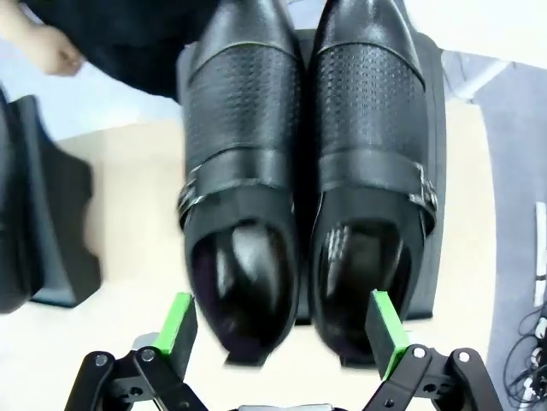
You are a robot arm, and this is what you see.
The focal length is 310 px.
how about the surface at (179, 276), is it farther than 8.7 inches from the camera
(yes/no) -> Yes
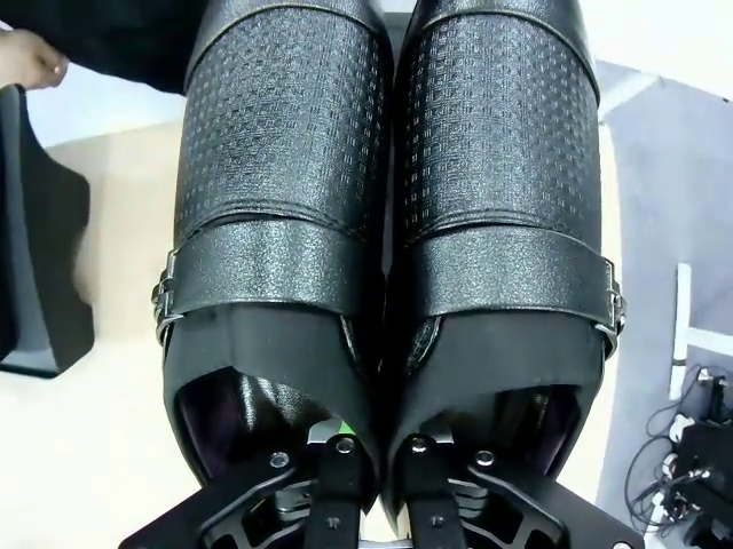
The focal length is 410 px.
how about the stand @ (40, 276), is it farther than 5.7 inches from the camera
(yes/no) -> Yes
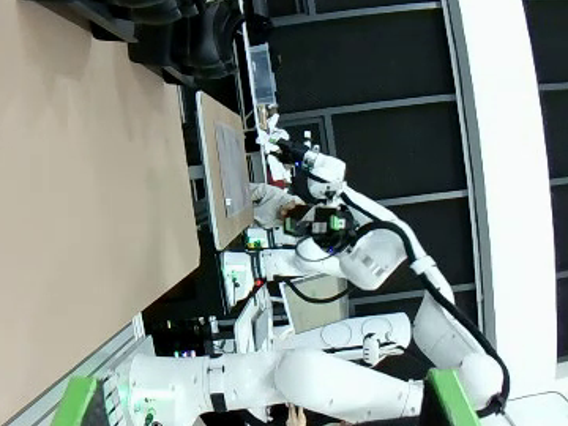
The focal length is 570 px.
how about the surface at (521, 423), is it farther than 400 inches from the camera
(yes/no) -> No
